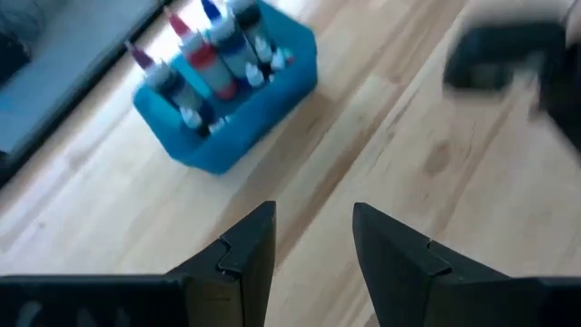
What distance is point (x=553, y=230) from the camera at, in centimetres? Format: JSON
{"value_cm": 23.1}

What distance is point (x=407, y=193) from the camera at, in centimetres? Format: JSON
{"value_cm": 27.1}

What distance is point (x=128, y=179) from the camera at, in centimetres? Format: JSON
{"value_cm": 36.7}

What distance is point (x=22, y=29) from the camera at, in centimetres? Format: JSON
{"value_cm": 211.0}

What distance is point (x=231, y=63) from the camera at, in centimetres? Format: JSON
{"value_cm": 32.2}

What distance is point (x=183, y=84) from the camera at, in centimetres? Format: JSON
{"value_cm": 31.3}

